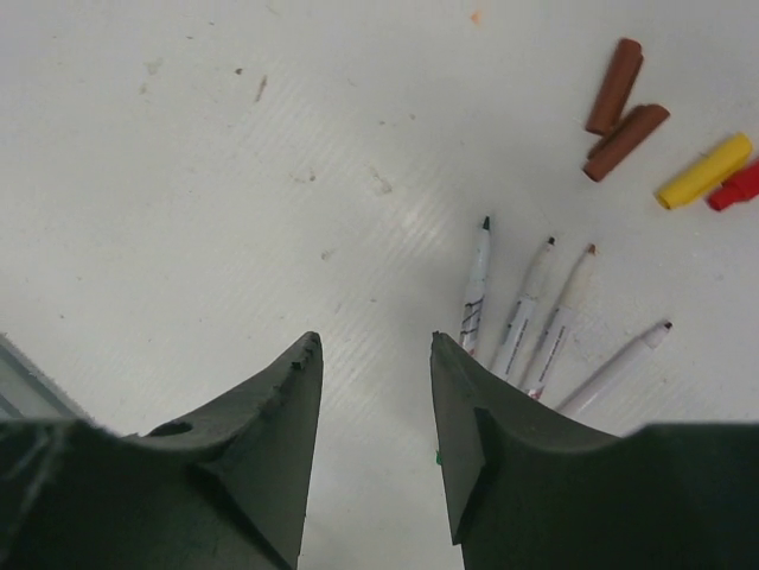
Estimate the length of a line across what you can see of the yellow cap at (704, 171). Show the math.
True size: about 1.4 cm
Edge pixels: (698, 162), (715, 186)
Apparent size = sqrt((715 - 698)^2 + (186 - 162)^2) = 29 px
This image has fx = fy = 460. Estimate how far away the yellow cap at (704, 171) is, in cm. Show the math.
Distance = focal length * true size / apparent size = 460 * 1.4 / 29 = 22.2 cm
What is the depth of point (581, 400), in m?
0.238
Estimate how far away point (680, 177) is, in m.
0.216
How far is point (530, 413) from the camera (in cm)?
8.3
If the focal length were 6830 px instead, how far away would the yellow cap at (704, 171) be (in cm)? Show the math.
Distance = focal length * true size / apparent size = 6830 * 1.4 / 29 = 329.7 cm
